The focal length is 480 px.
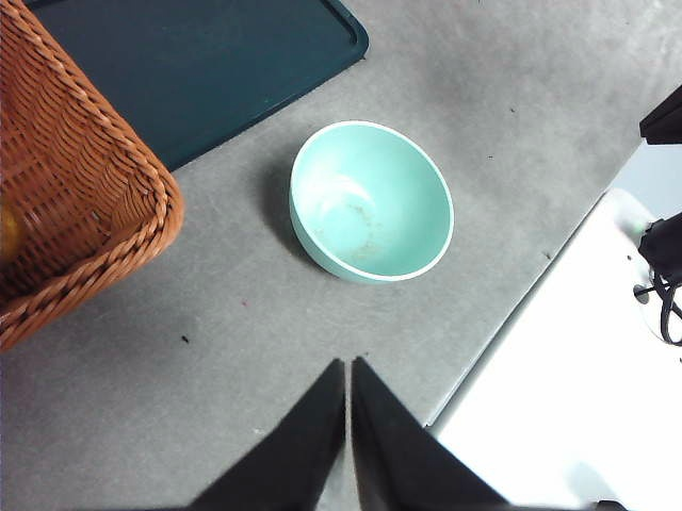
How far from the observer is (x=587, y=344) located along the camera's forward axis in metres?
0.42

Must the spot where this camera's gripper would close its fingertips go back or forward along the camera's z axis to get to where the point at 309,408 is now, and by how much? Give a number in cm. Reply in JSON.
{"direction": "back", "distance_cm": 2.9}

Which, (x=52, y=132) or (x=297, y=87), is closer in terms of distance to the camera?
(x=52, y=132)

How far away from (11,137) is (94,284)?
135 millimetres

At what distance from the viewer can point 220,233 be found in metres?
0.34

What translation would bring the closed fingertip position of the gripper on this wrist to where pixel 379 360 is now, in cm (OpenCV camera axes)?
(2.1, 4.5, 22.1)

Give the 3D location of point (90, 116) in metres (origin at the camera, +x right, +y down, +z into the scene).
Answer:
(-0.143, -0.077, 0.269)

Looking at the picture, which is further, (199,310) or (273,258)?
(273,258)

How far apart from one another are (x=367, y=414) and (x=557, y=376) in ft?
1.16

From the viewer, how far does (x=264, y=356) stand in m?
0.32

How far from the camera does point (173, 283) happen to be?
0.31 metres

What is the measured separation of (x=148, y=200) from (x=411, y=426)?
0.739ft

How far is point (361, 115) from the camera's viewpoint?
0.42m

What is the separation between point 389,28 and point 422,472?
18.85 inches

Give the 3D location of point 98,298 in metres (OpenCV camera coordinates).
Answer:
(-0.150, 0.025, 0.291)

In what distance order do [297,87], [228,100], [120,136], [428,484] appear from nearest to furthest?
[428,484] < [120,136] < [228,100] < [297,87]

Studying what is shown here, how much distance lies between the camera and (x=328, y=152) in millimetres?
346

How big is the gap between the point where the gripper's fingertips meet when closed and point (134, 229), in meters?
0.19

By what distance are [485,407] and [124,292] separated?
0.26m

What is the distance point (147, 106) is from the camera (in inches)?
13.57

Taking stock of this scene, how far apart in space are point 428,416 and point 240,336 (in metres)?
0.14

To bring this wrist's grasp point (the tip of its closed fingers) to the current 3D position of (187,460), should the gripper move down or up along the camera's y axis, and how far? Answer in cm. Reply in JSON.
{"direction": "down", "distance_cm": 8.7}

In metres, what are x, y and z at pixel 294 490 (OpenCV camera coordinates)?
(-0.008, 0.034, 0.070)

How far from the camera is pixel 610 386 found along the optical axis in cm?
41.2

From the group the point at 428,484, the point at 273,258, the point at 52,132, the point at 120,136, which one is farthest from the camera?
the point at 273,258

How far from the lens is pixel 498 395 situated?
1.209 feet

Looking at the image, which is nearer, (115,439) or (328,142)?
(115,439)
